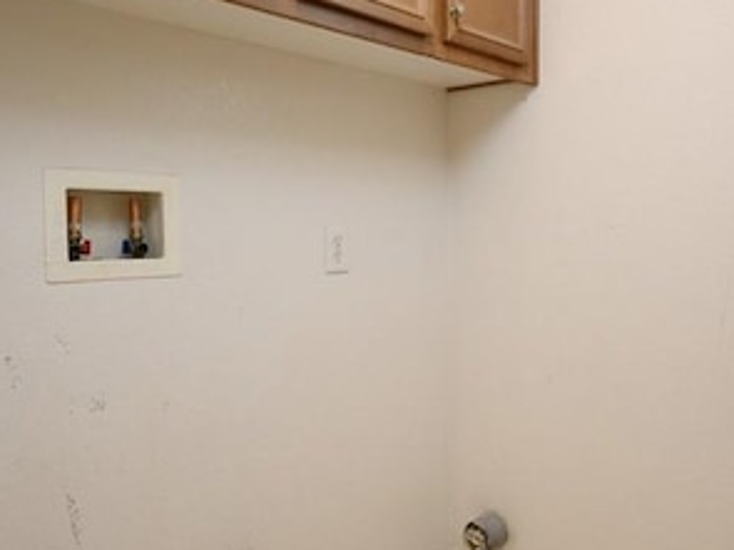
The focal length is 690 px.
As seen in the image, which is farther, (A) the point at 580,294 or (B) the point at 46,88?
(A) the point at 580,294

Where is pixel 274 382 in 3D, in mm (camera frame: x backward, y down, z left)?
(-1692, 252, 203)

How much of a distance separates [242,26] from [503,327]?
1.05 metres

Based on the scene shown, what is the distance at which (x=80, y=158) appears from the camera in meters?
1.38

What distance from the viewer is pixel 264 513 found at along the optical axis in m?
1.69

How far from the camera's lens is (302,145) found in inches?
67.3

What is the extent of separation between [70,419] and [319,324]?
0.59 m

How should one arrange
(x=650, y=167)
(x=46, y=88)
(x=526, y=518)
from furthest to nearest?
(x=526, y=518)
(x=650, y=167)
(x=46, y=88)

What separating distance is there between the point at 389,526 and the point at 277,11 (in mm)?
1392

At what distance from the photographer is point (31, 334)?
1.34 m

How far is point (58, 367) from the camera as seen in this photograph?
1.37 metres

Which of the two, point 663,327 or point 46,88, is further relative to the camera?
point 663,327

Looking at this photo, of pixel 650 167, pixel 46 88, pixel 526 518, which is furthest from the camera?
pixel 526 518

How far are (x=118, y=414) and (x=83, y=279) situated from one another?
274 millimetres

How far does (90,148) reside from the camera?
1.39 meters

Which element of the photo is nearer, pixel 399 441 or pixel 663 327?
pixel 663 327

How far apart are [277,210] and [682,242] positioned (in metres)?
0.97

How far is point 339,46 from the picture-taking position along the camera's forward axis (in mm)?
1561

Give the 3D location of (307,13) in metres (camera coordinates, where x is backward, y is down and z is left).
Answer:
(-1.33, -0.50, 0.10)

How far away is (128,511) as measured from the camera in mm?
1471

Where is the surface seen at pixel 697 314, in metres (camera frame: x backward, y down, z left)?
(-1.54, 0.10, -0.79)

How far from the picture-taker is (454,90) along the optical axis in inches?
79.3

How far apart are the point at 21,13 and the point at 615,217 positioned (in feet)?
4.33
